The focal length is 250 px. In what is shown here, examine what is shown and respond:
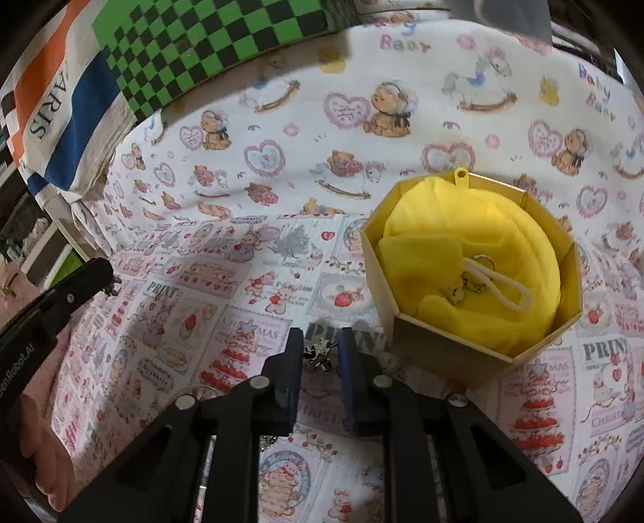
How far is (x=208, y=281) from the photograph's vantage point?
0.613ft

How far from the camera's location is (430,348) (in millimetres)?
88

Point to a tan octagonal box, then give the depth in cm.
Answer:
[451,346], 7.8 cm

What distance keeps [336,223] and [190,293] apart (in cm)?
13.1

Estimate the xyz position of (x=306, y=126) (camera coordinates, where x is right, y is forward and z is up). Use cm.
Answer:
(-0.9, 14.2, 9.5)

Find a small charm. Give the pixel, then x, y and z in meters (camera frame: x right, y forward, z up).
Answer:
(463, 288), at (0.077, 0.117, -0.009)

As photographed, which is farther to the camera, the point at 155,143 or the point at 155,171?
the point at 155,171

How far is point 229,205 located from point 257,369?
0.166 meters

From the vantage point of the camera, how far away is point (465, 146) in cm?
11.8

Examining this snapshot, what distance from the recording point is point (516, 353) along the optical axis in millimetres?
67

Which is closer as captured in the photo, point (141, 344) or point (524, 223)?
point (524, 223)

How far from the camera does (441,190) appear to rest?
13.2 cm

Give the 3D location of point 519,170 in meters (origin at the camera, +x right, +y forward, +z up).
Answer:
(0.130, 0.112, 0.066)

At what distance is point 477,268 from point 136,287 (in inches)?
11.79

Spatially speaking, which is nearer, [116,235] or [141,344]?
[141,344]

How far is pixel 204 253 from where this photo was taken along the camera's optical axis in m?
0.213

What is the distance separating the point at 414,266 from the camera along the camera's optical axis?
101mm

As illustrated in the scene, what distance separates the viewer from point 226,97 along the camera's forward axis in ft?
0.437

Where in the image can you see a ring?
(197,392)

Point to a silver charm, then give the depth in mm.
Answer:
(318, 356), 125 mm

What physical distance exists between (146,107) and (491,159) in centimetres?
25.2
